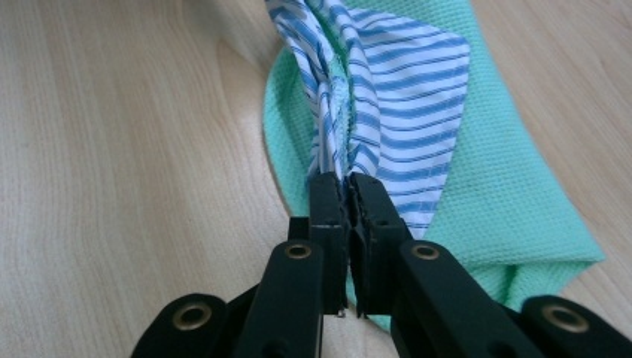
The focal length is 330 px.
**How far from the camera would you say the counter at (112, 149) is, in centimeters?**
13.8 cm

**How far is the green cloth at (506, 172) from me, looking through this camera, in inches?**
5.8 in

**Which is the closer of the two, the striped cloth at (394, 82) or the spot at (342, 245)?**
the spot at (342, 245)

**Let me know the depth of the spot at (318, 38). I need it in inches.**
5.0 in

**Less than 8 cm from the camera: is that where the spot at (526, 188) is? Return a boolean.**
false

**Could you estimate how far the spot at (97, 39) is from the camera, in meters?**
0.158 m

